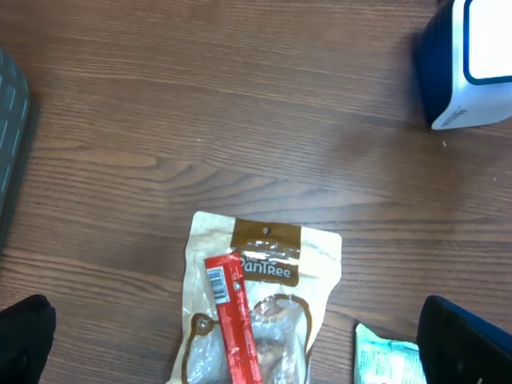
<question>Quick check: is the packet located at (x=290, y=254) left or right of the hand in the frame?</question>
<answer>right</answer>
<question>Given the location of the packet located at (x=290, y=254), what camera-frame translation (left/right, up/down, forward/back) would bring the red stick pack located at (x=224, y=266) to it?</question>
<answer>right: 6 centimetres, up: 1 centimetre, forward: 2 centimetres</answer>
